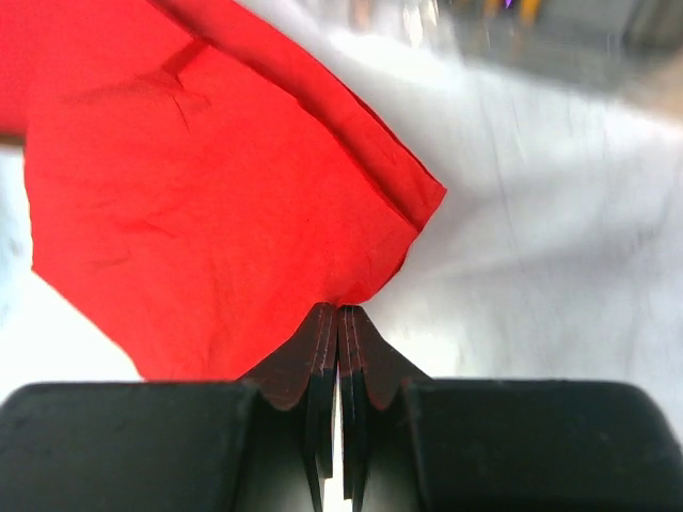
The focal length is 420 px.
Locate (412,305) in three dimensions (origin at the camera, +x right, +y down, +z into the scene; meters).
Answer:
(0.039, 0.027, 0.224)

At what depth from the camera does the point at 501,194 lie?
204mm

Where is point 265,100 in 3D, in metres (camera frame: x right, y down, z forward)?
(-0.035, -0.073, 0.200)

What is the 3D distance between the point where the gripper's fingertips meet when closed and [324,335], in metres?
0.041

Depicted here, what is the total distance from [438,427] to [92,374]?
33.8 cm

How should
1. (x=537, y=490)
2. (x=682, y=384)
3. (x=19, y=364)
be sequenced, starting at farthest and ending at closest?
(x=19, y=364) → (x=682, y=384) → (x=537, y=490)

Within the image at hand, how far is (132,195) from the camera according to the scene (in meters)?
0.228

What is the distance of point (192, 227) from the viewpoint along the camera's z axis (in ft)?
0.729

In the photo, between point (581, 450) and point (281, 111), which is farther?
point (281, 111)

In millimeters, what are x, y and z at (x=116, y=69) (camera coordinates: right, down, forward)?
(-116, -97, 218)

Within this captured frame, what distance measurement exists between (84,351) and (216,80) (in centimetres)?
22.3

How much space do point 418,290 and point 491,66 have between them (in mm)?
116

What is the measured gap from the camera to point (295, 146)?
0.647 ft

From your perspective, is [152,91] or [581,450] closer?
[581,450]

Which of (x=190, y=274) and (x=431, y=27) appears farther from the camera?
(x=190, y=274)

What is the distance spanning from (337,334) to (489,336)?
0.126m

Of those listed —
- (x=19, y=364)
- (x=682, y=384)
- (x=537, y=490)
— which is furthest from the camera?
(x=19, y=364)

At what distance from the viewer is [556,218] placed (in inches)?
7.79

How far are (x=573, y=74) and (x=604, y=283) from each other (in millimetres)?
97

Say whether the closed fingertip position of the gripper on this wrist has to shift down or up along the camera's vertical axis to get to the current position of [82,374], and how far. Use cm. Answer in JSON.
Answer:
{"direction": "down", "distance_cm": 7.0}

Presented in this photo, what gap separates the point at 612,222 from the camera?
0.191 m

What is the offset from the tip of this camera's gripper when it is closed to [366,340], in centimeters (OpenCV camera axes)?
(1.0, 0.2, -4.7)

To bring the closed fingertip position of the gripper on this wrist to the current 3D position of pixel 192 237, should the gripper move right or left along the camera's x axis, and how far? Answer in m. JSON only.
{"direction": "left", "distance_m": 0.075}

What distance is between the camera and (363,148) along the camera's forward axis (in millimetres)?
191

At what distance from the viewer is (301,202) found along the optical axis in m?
0.197

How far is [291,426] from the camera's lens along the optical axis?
44 millimetres

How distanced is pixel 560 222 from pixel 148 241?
213 millimetres
